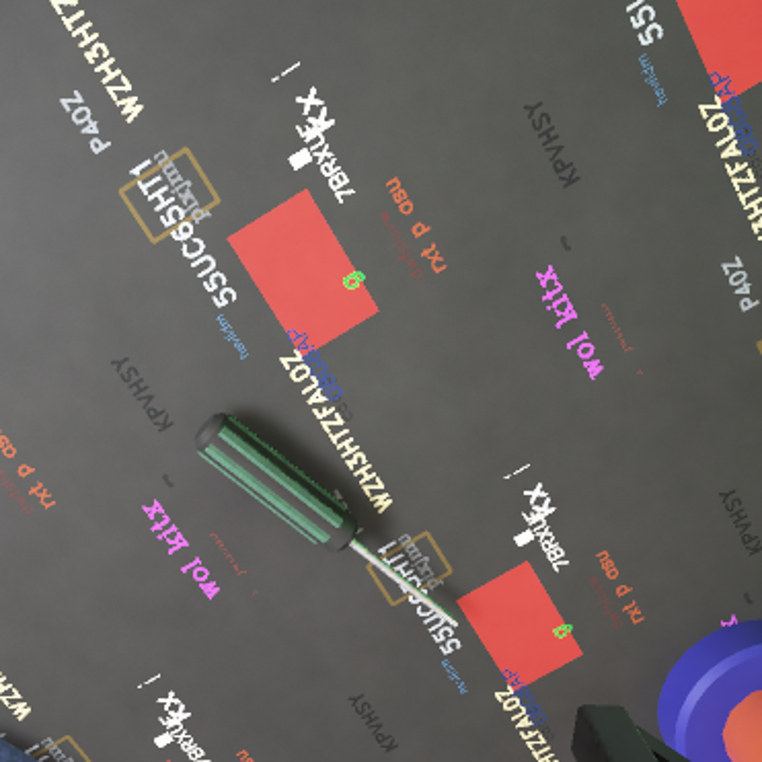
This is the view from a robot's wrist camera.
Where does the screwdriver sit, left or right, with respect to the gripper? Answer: right
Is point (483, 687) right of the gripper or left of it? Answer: right
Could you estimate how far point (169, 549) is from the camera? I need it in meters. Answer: 0.358
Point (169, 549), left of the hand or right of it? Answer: left
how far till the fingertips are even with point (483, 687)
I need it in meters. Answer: 0.241
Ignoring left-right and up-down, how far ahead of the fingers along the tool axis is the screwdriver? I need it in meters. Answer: 0.218
